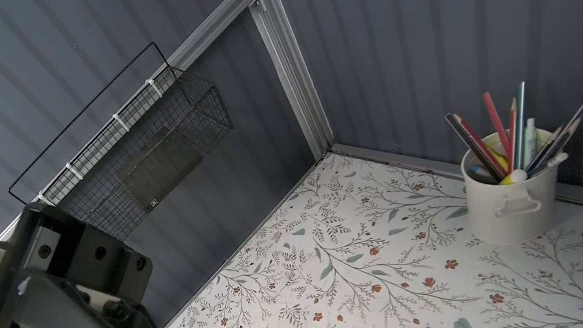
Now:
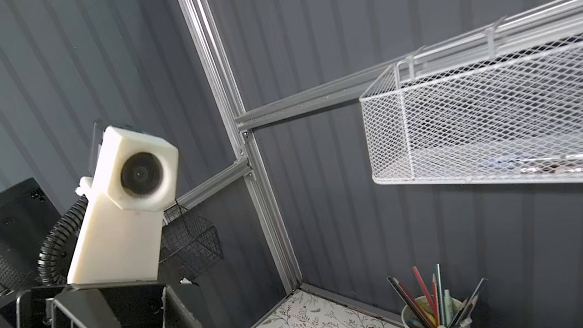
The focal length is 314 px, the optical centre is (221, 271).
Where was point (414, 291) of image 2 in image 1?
[482, 128]
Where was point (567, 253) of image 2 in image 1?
out of view
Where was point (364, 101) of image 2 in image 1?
out of view
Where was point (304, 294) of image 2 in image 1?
[336, 157]
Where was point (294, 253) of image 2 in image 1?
[322, 106]
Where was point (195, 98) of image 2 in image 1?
out of view
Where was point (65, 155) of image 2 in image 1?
[14, 21]
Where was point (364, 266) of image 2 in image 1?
[413, 107]
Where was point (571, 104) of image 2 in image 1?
out of view
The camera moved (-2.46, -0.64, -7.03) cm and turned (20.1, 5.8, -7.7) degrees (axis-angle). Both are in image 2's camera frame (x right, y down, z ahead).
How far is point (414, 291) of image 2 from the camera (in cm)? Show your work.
Match in image 1: (482, 128)
Lens distortion: small, but non-square pixels can throw off triangulation
Depth ≈ 64.6 cm
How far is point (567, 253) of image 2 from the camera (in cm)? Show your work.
Match in image 1: out of view, so can't triangulate
Depth ≈ 41.1 cm
